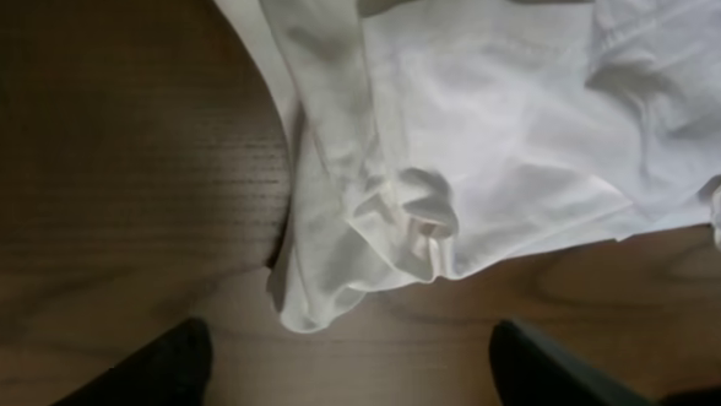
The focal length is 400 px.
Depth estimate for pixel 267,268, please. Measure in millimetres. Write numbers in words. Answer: Two hundred fourteen millimetres.
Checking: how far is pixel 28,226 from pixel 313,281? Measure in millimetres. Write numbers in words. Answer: One hundred thirty-four millimetres.
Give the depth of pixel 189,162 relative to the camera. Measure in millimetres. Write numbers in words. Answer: One hundred seventy-seven millimetres.
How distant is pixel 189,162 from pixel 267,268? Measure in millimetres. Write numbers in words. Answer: Seventy millimetres.
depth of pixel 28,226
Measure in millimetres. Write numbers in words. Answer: One hundred seventy-nine millimetres.
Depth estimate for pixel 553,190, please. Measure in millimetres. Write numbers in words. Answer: One hundred seventy-three millimetres.
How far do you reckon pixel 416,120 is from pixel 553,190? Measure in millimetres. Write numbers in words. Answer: Seventy millimetres.
